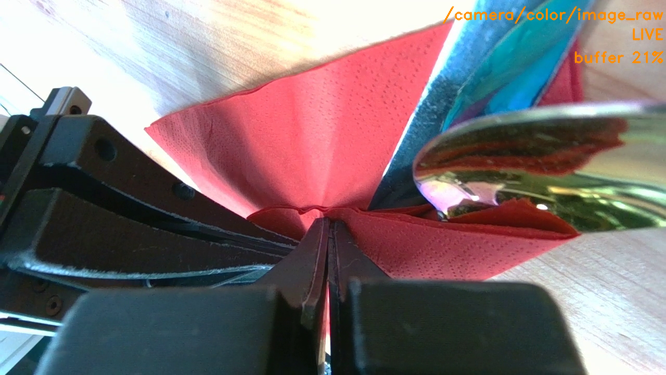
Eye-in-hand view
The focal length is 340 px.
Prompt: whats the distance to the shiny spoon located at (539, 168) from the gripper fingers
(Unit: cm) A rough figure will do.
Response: From the fingertips, the distance to the shiny spoon located at (539, 168) comes to 9 cm.

